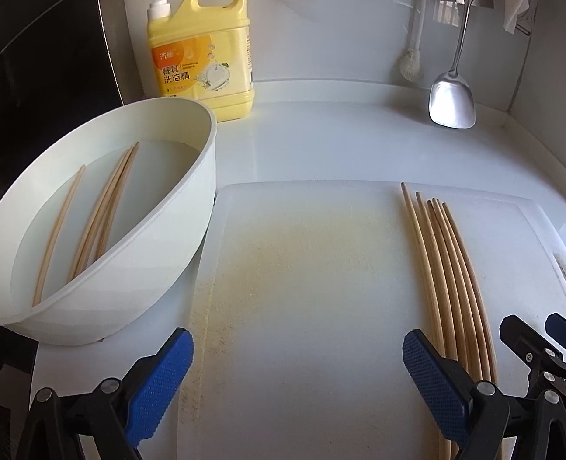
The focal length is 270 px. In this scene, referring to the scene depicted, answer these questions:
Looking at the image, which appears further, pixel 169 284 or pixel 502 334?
pixel 169 284

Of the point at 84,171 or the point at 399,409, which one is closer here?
the point at 399,409

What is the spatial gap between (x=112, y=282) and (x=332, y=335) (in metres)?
0.131

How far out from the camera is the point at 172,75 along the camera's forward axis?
30.4cm

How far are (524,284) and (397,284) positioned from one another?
0.130 meters

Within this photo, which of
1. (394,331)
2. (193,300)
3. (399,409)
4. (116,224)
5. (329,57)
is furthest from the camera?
(329,57)

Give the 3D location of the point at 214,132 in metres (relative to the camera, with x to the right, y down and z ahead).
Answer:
(-0.051, -0.072, 0.185)

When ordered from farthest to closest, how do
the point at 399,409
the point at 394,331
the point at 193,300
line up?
the point at 193,300 > the point at 394,331 > the point at 399,409

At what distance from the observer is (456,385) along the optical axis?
6.0cm

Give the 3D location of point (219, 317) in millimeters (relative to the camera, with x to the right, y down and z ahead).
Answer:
(-41, 55, 161)

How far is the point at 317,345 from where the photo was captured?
145 mm

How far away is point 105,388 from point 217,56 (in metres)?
0.366

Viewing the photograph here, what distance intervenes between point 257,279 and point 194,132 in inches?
7.12

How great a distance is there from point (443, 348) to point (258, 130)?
32.4 cm

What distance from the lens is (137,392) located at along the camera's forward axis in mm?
60

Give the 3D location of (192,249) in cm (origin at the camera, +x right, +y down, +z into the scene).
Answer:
(-6.6, 1.3, 18.7)

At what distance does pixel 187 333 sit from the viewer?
4.01 inches

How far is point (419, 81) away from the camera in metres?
0.380

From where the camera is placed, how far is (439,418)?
0.200 feet

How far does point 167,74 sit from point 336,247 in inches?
12.75

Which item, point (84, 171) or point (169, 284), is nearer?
point (169, 284)

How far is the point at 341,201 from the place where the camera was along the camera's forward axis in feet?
0.743

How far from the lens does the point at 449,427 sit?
0.053 m
